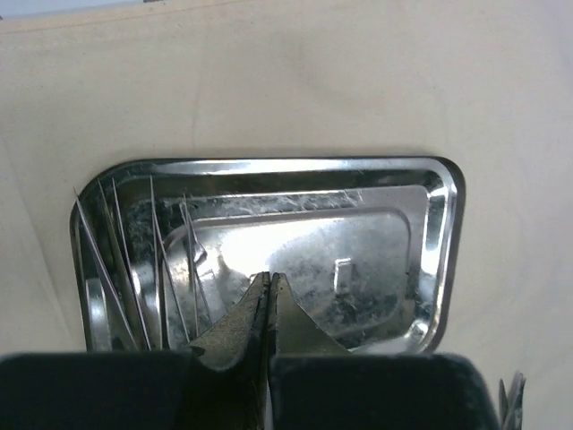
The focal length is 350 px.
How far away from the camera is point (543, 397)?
385mm

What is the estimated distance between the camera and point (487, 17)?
0.238 m

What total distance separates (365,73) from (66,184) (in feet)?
0.567

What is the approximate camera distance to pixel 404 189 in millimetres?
240

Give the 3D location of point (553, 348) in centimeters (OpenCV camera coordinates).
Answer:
(28.1, 14.1, 37.0)

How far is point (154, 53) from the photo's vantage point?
6.47 inches

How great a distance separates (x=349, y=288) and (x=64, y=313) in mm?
168

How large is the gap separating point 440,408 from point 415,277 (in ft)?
0.813

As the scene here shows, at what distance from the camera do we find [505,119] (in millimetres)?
265

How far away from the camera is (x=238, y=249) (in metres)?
0.202

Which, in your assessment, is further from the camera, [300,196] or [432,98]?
[432,98]

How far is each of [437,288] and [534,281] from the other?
0.127m

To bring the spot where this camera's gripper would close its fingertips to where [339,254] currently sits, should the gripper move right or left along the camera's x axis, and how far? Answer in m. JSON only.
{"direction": "right", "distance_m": 0.039}

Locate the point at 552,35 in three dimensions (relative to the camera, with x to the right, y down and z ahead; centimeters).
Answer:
(20.0, -14.0, 26.6)

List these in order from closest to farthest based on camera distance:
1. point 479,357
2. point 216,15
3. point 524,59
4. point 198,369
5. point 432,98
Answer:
point 198,369 → point 216,15 → point 432,98 → point 524,59 → point 479,357

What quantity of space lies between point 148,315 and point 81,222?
61 millimetres

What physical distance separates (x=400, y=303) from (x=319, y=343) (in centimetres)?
20.5

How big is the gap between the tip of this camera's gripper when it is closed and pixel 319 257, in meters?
0.081

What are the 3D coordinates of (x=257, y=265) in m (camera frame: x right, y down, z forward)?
(-0.021, 0.028, 0.209)

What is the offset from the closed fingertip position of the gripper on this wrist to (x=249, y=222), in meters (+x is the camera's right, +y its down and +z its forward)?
(-0.017, -0.022, 0.053)

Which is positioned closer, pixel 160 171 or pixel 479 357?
pixel 160 171

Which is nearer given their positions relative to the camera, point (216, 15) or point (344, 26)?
point (216, 15)

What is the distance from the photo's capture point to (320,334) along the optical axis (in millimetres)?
82

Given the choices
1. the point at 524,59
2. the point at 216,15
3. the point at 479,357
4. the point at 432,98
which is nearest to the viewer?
the point at 216,15

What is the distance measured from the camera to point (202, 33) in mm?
171

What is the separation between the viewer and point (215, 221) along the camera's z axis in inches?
7.60

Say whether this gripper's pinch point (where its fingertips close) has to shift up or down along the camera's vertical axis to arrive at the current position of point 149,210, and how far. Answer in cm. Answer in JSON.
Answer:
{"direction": "up", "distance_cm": 2.8}
